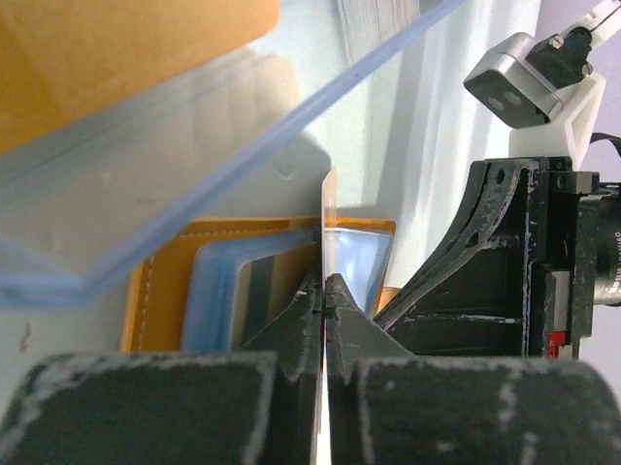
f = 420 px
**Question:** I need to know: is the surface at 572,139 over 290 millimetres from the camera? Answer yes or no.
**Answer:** no

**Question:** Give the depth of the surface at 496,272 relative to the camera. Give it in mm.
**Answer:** Looking through the camera, the surface at 496,272 is about 197 millimetres away.

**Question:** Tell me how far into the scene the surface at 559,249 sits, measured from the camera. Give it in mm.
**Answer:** The distance between the lens and the surface at 559,249 is 188 millimetres.

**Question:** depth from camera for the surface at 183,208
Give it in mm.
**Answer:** The z-distance from the camera to the surface at 183,208 is 113 millimetres.

